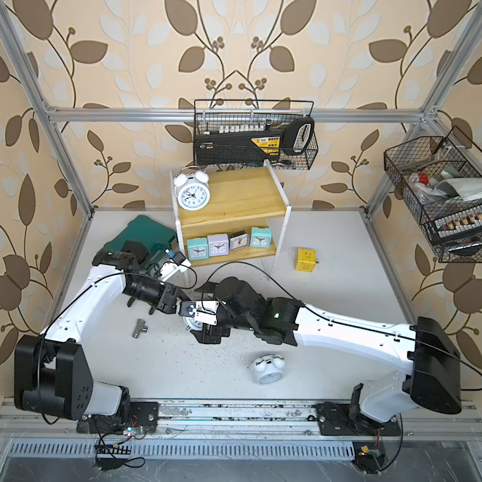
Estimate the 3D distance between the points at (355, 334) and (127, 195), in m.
0.981
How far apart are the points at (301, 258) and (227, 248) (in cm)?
30.3
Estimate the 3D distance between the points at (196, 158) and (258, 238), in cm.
29.8
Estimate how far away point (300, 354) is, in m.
0.855
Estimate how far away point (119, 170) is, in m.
1.111
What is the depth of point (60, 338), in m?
0.441
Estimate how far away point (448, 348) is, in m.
0.455
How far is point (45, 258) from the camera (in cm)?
97.3
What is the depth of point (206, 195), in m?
0.734
